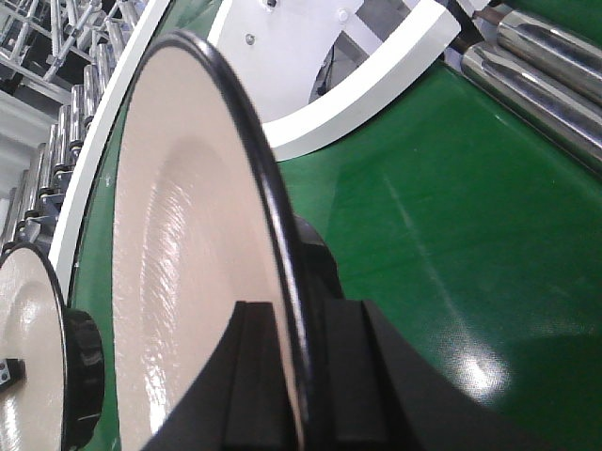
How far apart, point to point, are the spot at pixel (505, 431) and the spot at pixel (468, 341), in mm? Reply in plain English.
About 278 millimeters.
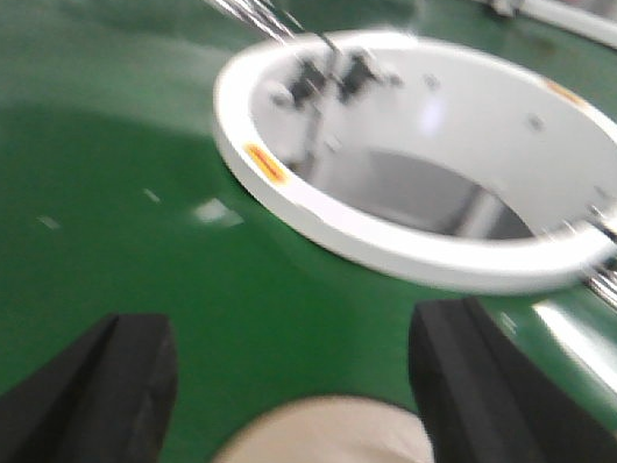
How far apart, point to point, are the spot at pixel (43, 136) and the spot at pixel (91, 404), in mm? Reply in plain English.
About 624 millimeters.
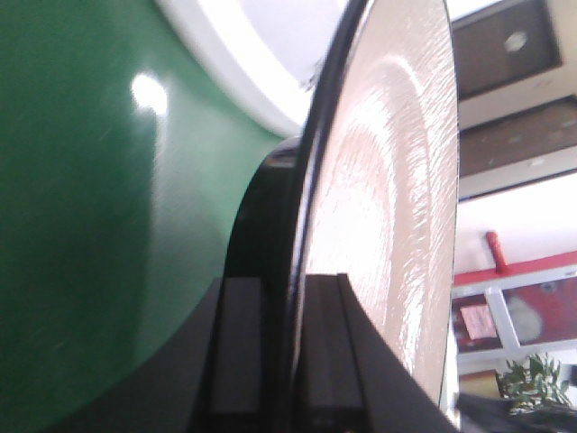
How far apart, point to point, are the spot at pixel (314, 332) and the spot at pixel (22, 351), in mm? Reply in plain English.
About 159 millimeters.
